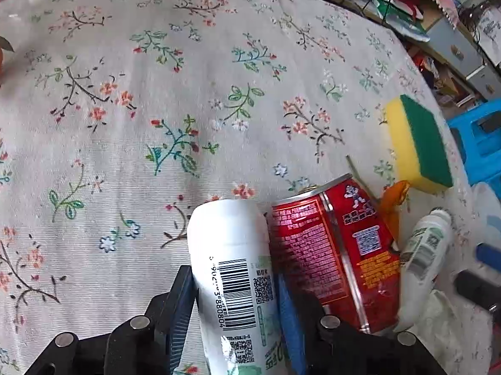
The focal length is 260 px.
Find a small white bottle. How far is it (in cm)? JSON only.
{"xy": [229, 249], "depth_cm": 10.9}
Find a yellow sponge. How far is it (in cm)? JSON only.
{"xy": [414, 132], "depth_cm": 19.9}
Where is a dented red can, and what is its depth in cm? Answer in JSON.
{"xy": [330, 241], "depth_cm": 12.8}
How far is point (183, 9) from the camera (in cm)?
19.4
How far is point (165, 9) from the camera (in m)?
0.187
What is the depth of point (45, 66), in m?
0.140
